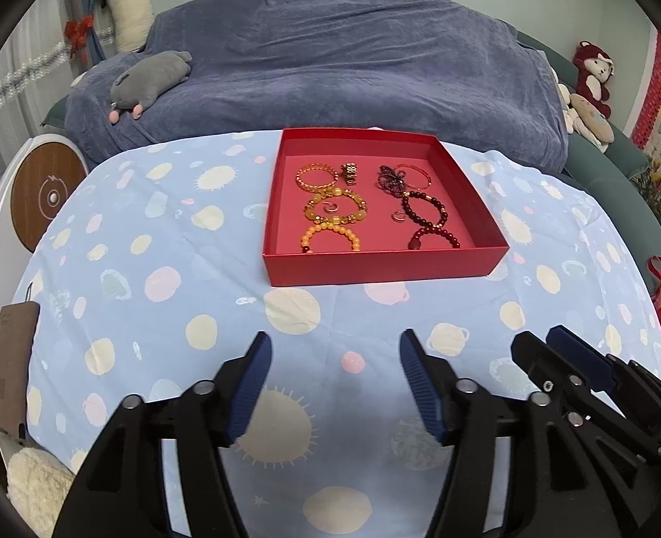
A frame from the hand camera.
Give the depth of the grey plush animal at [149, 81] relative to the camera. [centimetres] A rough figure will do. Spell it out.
Sixty-eight centimetres.

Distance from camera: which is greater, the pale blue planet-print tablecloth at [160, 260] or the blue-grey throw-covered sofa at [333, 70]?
The blue-grey throw-covered sofa.

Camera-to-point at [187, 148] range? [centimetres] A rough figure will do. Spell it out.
Forty-two centimetres.

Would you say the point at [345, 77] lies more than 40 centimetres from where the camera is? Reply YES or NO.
YES.

